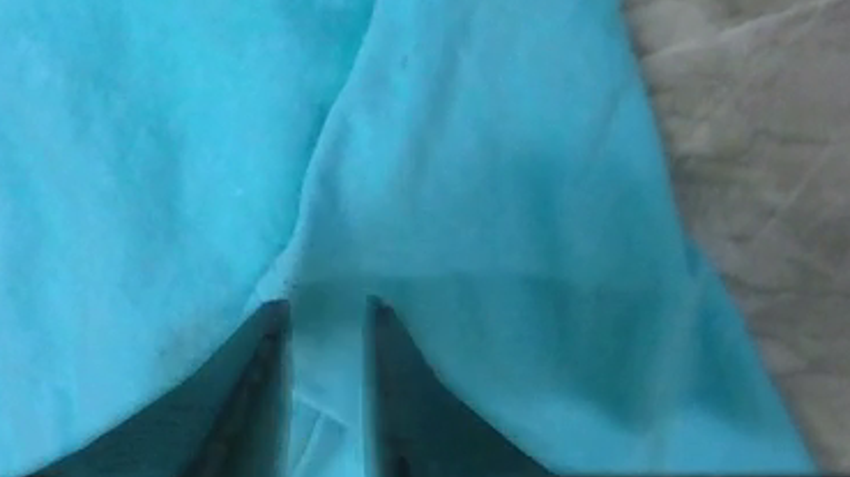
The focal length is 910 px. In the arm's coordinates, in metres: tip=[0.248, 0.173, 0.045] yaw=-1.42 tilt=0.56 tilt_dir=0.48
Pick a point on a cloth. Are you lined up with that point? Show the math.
Cloth: at (70, 10)
Spot straight below the gripper: (344, 288)
Error right in the image ≈ -0.052 m
Error up in the image ≈ 0.047 m
Image right, in the arm's axes = (cos(yaw), sin(yaw)) = (cos(-1.42), sin(-1.42)) = (0.150, -0.989)
Image up, in the arm's axes = (-sin(yaw), cos(yaw)) = (0.989, 0.150)
Move = error right * image right + error up * image up = -0.052 * (0.150, -0.989) + 0.047 * (0.989, 0.150) = (0.039, 0.058) m
Goal = tip + move = (0.248, 0.173) + (0.039, 0.058) = (0.287, 0.231) m
Length of the move = sqrt(0.039^2 + 0.058^2) = 0.070 m
Lined up (within 0.02 m)? 0.070 >= 0.02, so no
